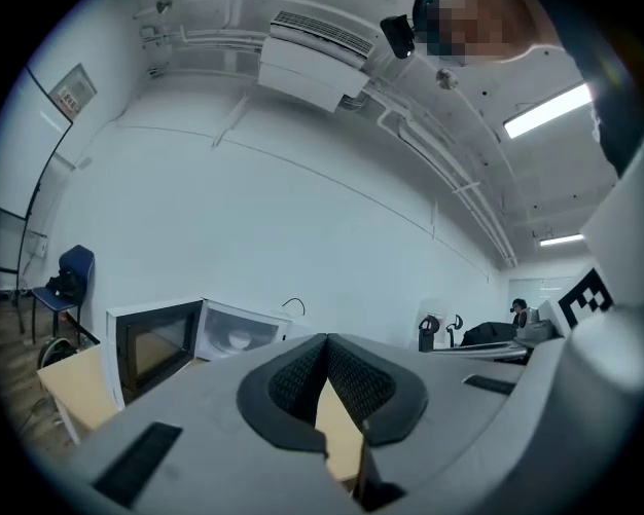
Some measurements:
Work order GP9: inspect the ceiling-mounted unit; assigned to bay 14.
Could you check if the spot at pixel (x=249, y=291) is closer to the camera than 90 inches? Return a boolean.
true
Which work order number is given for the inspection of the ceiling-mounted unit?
The work order number is GP9.
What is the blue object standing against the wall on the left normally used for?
It is a chair, which is normally used for sitting.
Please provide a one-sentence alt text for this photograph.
A fisheye view over a robotic gripper shows a white-walled room with pipes and lights along the ceiling.
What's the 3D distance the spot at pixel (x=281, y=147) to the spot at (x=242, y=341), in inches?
roughly 57.4 inches
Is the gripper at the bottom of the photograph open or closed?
The gripper appears closed, as the tips of its two fingers meet.
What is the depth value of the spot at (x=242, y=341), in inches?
Depth: 21.1 inches.
